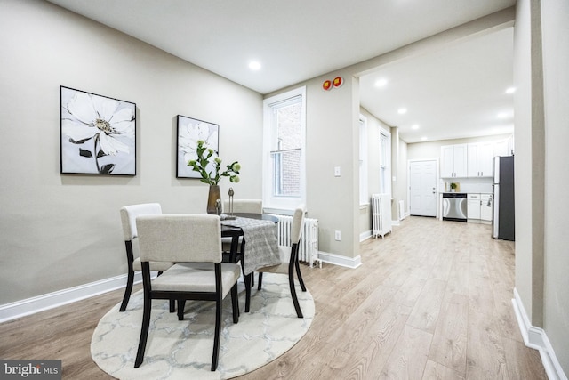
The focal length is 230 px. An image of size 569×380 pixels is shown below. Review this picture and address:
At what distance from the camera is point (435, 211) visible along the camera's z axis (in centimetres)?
779

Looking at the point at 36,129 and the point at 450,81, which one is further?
the point at 450,81

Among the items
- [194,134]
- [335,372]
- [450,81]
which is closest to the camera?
[335,372]

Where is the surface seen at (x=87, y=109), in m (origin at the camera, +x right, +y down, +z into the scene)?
(-1.85, -0.75, 2.19)

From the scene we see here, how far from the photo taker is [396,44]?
2.63 m

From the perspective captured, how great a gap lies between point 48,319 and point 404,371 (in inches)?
103

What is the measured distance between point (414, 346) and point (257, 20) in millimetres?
2975

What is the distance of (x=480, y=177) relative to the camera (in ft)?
23.3

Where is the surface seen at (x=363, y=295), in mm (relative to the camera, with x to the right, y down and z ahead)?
(780, 1040, 2311)

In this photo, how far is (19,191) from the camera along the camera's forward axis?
1884 millimetres

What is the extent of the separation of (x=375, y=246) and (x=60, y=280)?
13.7 feet

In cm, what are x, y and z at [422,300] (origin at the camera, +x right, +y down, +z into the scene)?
(130, 104, 220)

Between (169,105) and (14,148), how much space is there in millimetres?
1392

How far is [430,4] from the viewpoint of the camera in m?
2.04

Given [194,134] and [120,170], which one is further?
[194,134]

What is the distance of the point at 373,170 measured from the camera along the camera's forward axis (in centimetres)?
521

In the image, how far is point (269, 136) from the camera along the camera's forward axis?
13.1 feet

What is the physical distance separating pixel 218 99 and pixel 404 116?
4.21 metres

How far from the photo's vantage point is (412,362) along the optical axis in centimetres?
141

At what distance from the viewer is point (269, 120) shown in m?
4.00

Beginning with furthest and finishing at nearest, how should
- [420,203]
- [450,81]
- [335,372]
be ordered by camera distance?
[420,203] → [450,81] → [335,372]

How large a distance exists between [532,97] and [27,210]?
3.81 m

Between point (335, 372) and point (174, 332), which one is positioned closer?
point (335, 372)
